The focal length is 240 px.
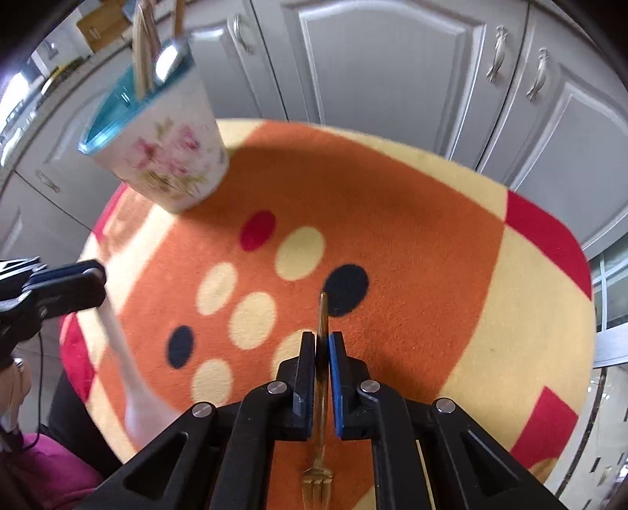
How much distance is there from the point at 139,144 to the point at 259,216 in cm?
11.1

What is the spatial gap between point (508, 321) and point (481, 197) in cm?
10.1

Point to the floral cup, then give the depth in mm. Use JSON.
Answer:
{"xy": [165, 155], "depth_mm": 136}

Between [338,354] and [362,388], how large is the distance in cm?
2.3

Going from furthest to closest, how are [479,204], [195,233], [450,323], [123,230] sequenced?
[123,230]
[195,233]
[479,204]
[450,323]

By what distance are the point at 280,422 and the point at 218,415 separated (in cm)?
2.2

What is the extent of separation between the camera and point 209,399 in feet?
0.460

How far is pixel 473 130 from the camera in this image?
0.304m

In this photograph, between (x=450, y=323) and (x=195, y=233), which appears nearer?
(x=450, y=323)

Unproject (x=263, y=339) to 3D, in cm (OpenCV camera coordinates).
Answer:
(-3.4, 3.9, 14.9)

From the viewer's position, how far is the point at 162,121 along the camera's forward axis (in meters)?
0.113

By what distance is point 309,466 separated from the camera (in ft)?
0.385

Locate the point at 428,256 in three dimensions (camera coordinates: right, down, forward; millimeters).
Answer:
(76, -15, 151)

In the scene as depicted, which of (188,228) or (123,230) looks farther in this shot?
(123,230)

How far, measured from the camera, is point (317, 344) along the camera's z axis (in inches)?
4.66

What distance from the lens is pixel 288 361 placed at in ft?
0.335

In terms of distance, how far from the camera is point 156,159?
5.21 inches

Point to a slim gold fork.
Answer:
(320, 396)

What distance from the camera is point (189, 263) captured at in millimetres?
179
